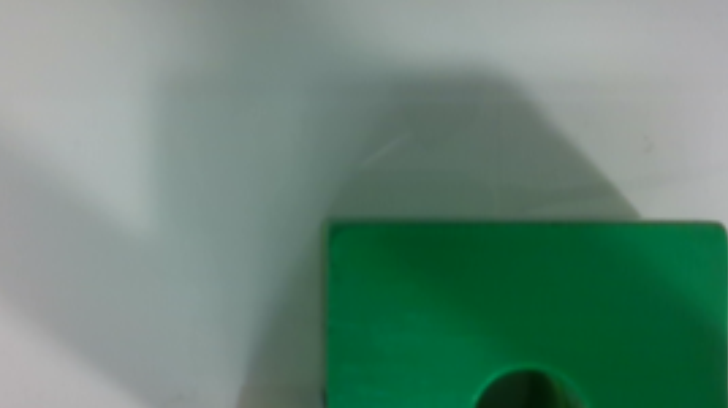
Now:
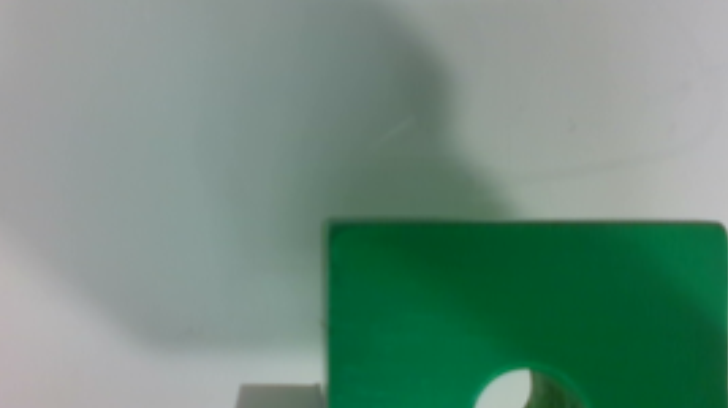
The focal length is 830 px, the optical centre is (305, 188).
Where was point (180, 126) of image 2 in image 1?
[189, 143]
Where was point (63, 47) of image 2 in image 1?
[45, 45]
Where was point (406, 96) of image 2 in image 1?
[466, 107]
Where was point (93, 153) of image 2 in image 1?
[81, 176]
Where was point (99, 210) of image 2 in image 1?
[87, 247]
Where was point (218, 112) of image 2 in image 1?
[236, 126]
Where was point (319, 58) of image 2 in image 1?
[360, 60]
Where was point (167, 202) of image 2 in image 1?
[172, 237]
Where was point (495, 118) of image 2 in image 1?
[576, 133]
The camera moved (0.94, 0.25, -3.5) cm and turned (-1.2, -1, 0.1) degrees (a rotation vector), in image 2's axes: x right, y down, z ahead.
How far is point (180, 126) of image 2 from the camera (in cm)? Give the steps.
Match in image 1: (189, 143)
Lens distortion: small
With the camera's turn undone = (189, 143) rotated by (1.2, 1, -0.1) degrees = (203, 126)
Parallax in x = 203 - 180 = 23 px
Pixels from centre = 203 - 305 = -102 px
Depth = (focal length · move right - pixels from centre · move ahead) / parallax = (830 · 0.94 - (-102) · (-3.5)) / 23 = (780.2 - 357) / 23 = 423.2 / 23 = 18.4 cm
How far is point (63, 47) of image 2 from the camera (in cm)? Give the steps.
Match in image 1: (45, 45)
Lens distortion: small
With the camera's turn undone = (45, 45) rotated by (1.2, 1, -0.1) degrees = (60, 28)
Parallax in y = 28 - 47 = -19 px
Pixels from centre = 28 - 188 = -160 px
Depth = (focal length · move down - pixels from centre · move ahead) / parallax = (830 · 0.25 - (-160) · (-3.5)) / (-19) = (207.5 - 560) / (-19) = -352.5 / (-19) = 18.6 cm
